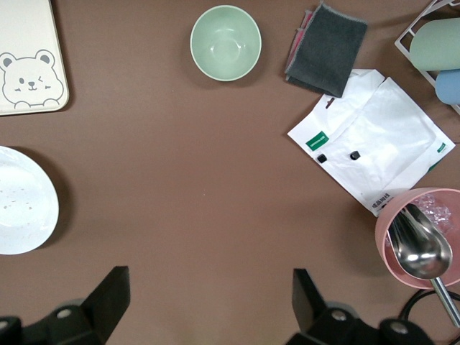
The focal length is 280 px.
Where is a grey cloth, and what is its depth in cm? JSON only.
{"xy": [320, 67], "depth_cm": 51.1}
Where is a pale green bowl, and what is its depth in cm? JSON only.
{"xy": [226, 41], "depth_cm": 50.7}
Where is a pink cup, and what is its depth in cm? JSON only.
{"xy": [449, 197], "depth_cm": 53.2}
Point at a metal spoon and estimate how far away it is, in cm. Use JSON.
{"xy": [422, 249], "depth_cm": 53.5}
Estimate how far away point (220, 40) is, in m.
0.506
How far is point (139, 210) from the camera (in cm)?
58.5
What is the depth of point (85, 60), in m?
0.522
